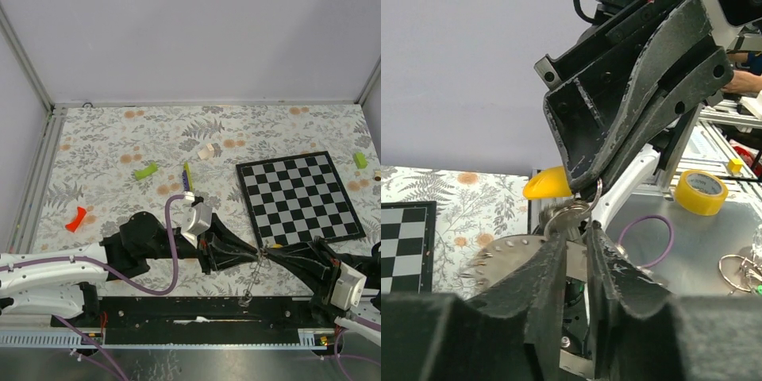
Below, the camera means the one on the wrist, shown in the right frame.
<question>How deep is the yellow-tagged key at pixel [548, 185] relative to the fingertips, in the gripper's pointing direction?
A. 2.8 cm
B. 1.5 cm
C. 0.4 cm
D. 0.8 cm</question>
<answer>A</answer>
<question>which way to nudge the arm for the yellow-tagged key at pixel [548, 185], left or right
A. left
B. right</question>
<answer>A</answer>
